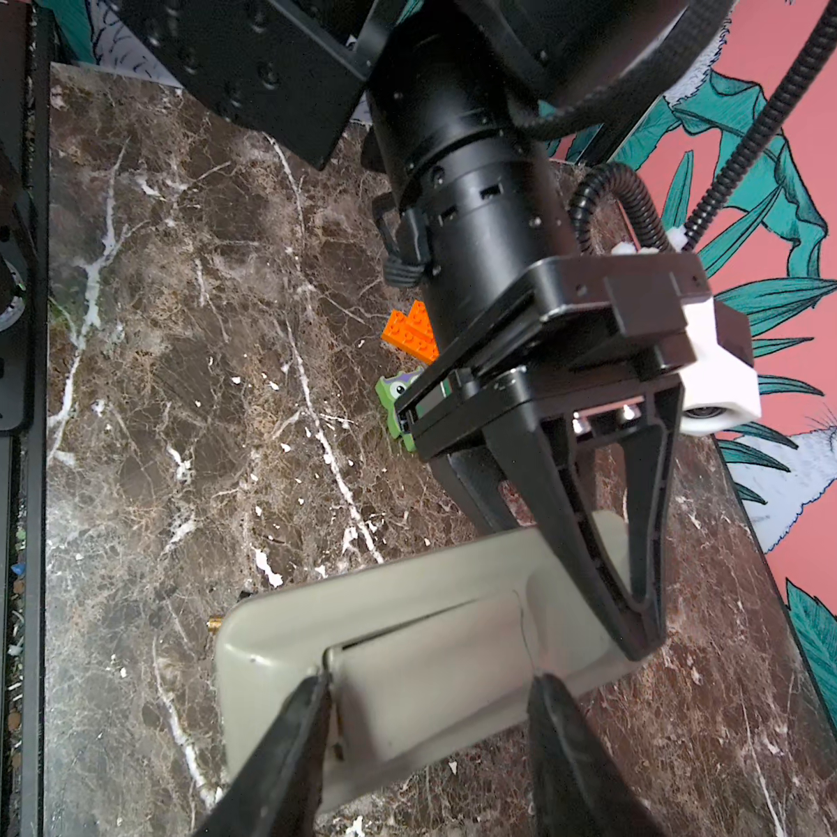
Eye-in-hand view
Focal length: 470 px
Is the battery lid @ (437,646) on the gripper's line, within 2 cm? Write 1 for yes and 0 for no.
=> 1
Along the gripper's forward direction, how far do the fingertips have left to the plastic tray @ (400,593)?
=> 2.6 cm.
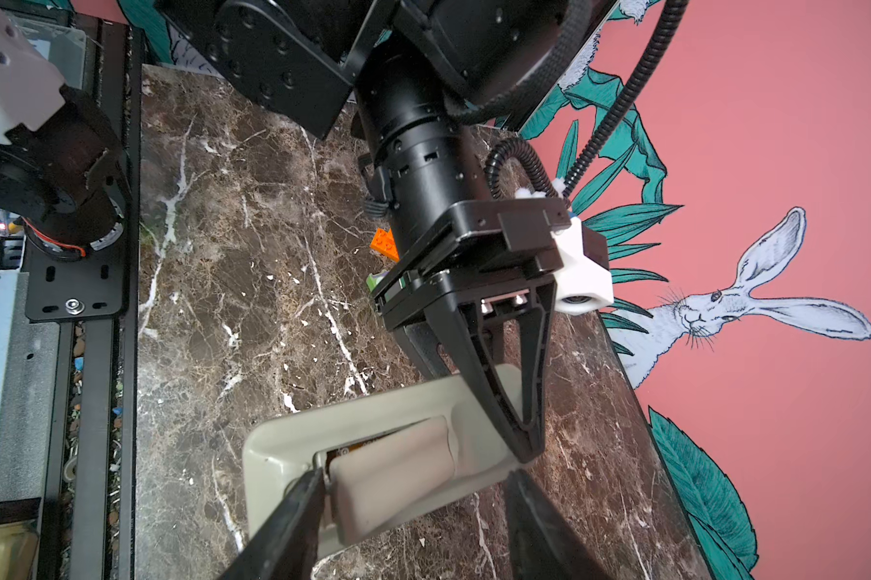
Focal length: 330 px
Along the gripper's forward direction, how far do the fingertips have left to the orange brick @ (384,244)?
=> 40.8 cm.
